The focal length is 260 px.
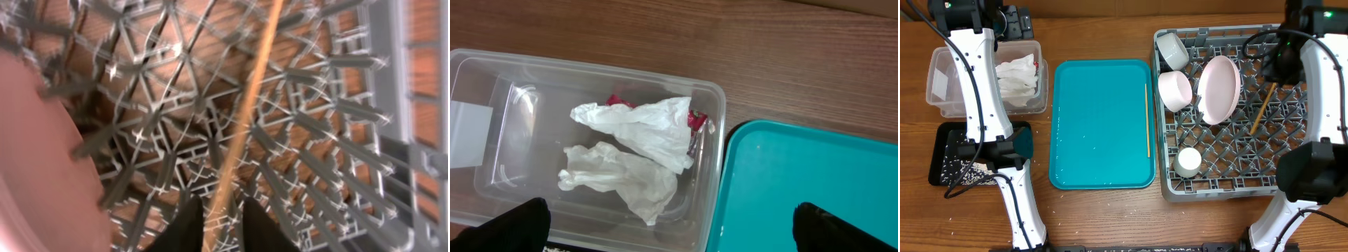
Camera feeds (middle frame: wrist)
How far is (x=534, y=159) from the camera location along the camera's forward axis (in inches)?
14.66

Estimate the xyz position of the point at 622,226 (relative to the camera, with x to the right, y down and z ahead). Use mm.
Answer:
(-70, 137, 351)

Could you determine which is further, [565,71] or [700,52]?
[700,52]

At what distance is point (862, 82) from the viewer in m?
0.358

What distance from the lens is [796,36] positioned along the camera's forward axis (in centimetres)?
36.8

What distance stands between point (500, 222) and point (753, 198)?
1.086 feet

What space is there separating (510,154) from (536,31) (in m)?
0.192

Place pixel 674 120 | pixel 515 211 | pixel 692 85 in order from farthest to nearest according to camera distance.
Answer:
pixel 674 120 → pixel 692 85 → pixel 515 211

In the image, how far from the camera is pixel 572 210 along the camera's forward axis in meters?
0.362

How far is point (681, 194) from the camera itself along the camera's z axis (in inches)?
14.12

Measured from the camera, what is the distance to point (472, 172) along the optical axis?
34.3cm

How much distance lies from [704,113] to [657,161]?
0.294 feet

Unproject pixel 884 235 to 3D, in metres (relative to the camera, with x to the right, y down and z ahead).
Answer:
(0.280, 0.145, 0.340)

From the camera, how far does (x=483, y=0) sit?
399 millimetres

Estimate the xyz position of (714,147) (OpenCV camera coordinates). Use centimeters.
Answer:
(4.2, 2.2, 26.7)

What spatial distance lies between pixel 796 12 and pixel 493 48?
0.465m

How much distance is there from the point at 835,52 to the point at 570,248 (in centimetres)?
47.0

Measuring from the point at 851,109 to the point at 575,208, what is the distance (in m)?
0.414

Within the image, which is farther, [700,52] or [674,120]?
[700,52]

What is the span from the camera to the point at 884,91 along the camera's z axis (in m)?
0.356

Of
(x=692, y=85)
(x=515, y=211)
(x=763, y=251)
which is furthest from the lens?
(x=763, y=251)

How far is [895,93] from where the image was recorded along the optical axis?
35.5cm

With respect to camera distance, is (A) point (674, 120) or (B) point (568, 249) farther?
(B) point (568, 249)
